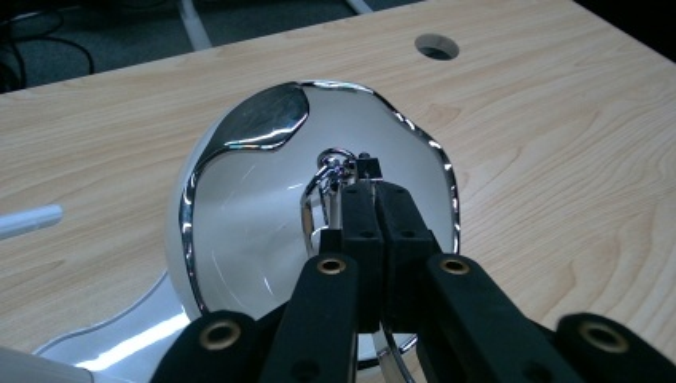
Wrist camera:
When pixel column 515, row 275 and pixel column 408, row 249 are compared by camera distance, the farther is pixel column 515, row 275.
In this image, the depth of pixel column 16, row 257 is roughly 21 cm.
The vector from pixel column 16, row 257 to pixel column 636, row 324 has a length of 39 cm.
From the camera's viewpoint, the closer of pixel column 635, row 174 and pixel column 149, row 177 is pixel column 149, row 177.
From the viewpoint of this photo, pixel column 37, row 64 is 129 cm away.
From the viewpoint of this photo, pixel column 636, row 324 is 22 cm away.
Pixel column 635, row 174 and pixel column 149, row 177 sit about 40 cm from each other.
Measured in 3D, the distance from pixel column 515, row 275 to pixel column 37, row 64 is 173 cm.
